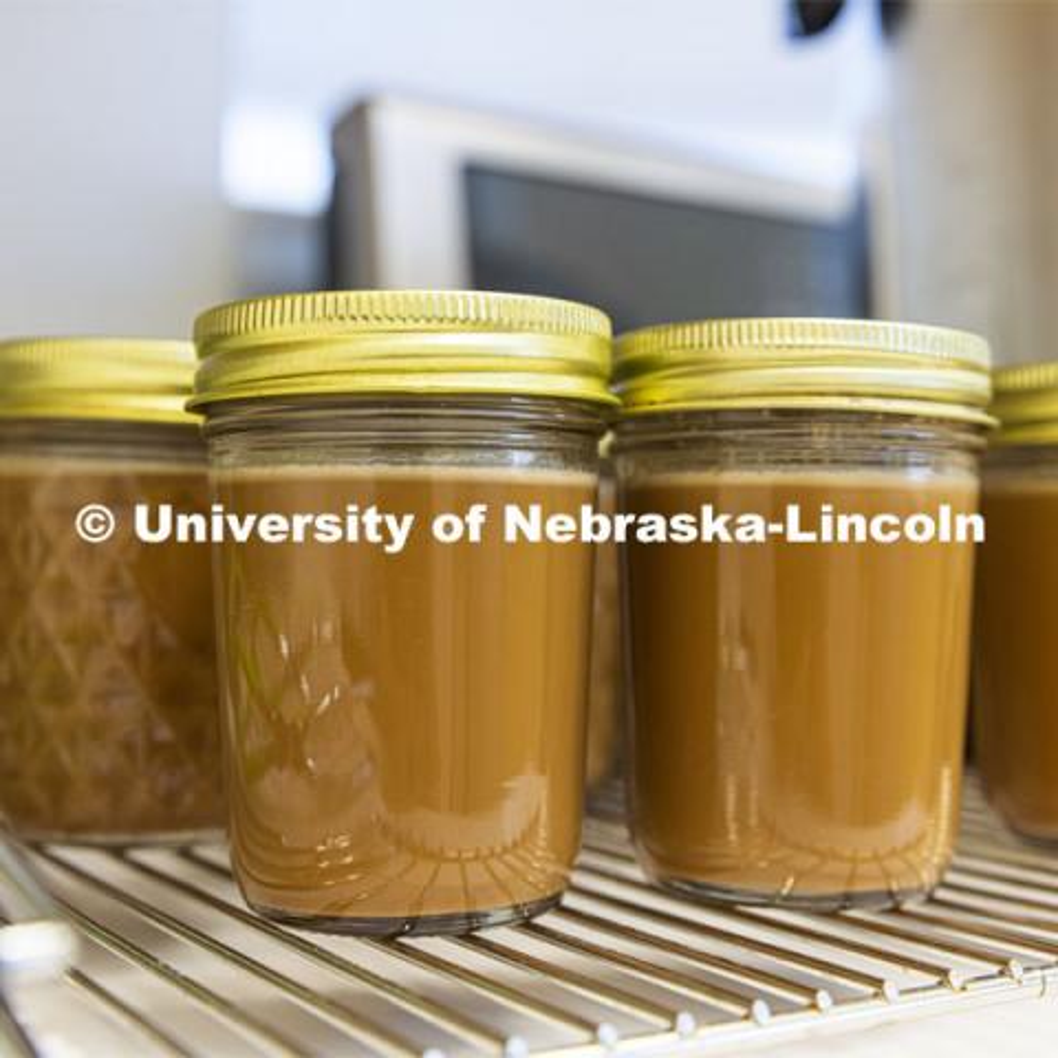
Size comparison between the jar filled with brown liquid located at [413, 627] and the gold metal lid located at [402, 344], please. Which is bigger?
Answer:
the jar filled with brown liquid
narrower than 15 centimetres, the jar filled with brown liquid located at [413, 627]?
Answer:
yes
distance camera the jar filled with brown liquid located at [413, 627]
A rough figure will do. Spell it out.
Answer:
thirty-nine centimetres
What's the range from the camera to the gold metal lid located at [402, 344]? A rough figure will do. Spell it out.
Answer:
thirty-nine centimetres
